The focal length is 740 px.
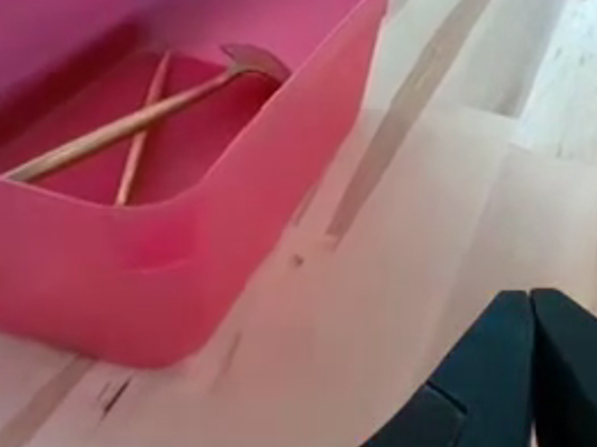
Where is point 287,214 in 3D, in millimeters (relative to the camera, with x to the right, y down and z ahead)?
(-3, -3, 272)

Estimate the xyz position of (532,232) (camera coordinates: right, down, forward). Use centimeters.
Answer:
(9.0, 0.4, 27.3)

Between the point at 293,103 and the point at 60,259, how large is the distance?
80 mm

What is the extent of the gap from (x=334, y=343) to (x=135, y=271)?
70mm

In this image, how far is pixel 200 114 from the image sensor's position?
1.059 ft

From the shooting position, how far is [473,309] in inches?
9.58

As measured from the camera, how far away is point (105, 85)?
33.8 cm

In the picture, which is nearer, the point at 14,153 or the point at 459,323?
the point at 459,323

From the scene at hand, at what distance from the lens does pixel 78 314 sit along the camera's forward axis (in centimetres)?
21.5

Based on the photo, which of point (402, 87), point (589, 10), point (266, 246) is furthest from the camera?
point (589, 10)

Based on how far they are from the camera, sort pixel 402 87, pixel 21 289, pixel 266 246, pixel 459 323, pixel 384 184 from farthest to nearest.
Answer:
pixel 402 87
pixel 384 184
pixel 266 246
pixel 459 323
pixel 21 289

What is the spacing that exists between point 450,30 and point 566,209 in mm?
160

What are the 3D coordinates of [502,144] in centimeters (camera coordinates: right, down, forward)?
(9.1, -3.6, 31.9)

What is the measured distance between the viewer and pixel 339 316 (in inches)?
9.52

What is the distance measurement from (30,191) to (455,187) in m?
0.165

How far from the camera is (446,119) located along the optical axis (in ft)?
1.092

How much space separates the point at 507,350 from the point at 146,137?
0.804ft

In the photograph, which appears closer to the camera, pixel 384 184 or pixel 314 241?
pixel 314 241

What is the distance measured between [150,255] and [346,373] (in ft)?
0.234

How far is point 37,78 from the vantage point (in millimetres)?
317

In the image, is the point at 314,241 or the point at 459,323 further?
the point at 314,241

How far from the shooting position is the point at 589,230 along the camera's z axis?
27.4 centimetres

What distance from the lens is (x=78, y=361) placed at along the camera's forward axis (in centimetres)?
23.0
